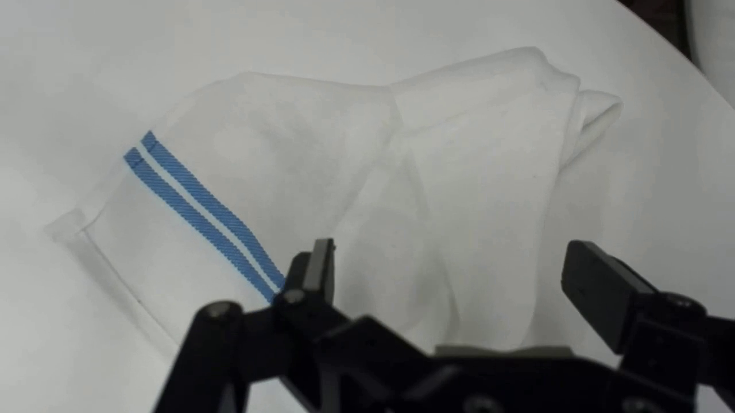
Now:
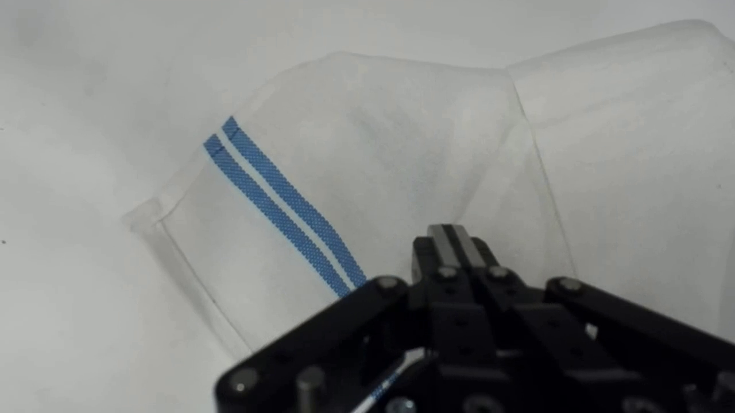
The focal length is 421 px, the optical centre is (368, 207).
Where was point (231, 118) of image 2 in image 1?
[149, 132]
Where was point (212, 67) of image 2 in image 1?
[131, 85]
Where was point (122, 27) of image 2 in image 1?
[37, 45]
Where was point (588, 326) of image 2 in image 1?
on the gripper
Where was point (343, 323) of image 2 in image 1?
on the gripper
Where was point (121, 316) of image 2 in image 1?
[46, 322]
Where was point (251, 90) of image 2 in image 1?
[169, 106]
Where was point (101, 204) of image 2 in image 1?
[21, 217]
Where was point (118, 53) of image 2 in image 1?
[33, 70]
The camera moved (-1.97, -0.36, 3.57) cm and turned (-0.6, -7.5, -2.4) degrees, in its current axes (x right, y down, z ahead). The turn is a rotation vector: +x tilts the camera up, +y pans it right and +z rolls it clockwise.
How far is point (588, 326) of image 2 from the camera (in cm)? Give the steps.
Same point in image 1: it moves with the camera, so can't triangulate
Estimated depth ≈ 11.5 cm
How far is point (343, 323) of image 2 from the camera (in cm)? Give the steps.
Same point in image 1: it moves with the camera, so can't triangulate
Estimated depth ≈ 10.5 cm
